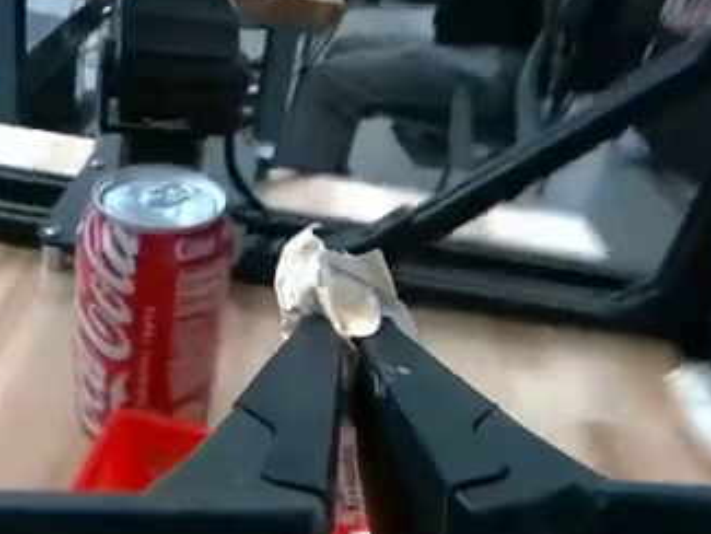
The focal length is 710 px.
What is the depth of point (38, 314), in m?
0.406
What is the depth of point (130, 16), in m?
0.384
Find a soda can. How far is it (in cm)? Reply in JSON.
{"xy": [154, 257], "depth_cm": 27.1}
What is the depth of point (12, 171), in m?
0.521
